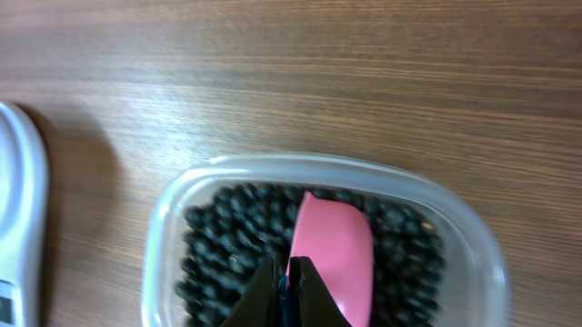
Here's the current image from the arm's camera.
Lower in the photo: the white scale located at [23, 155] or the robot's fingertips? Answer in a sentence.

In the photo, the robot's fingertips appear lower than the white scale located at [23, 155].

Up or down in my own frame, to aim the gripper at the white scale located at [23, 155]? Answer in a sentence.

You'd move down.

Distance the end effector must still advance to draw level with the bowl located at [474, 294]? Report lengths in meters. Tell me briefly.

Close to 0.053 meters.

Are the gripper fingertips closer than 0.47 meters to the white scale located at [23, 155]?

Yes

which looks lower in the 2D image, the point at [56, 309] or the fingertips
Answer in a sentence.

In the 2D image, the point at [56, 309] appears lower than the fingertips.

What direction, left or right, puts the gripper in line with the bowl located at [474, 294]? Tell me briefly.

Right, no doubt.

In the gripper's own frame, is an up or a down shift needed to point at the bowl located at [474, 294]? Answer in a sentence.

Shift down.

